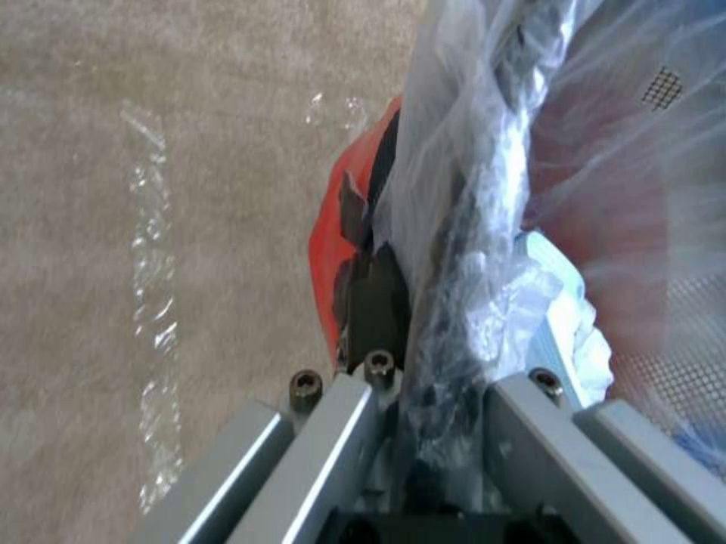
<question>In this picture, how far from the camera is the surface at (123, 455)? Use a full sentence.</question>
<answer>The depth of the surface at (123, 455) is 40.9cm.</answer>
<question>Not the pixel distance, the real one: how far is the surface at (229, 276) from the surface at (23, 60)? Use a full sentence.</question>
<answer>Taking depth into account, the surface at (229, 276) and the surface at (23, 60) are 28.6cm apart.</answer>
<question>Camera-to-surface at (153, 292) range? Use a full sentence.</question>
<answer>Relative to the camera, the surface at (153, 292) sits at a depth of 44.3cm.</answer>
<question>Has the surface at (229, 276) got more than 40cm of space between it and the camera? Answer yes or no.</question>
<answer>Yes</answer>
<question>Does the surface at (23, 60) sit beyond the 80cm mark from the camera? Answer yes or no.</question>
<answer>No</answer>
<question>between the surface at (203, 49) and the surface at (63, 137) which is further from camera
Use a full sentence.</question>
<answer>Between the surface at (203, 49) and the surface at (63, 137), the more distant from the lens is the surface at (203, 49).</answer>
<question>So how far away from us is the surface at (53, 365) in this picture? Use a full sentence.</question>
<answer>Measured from the camera, the surface at (53, 365) is 39.2cm away.</answer>
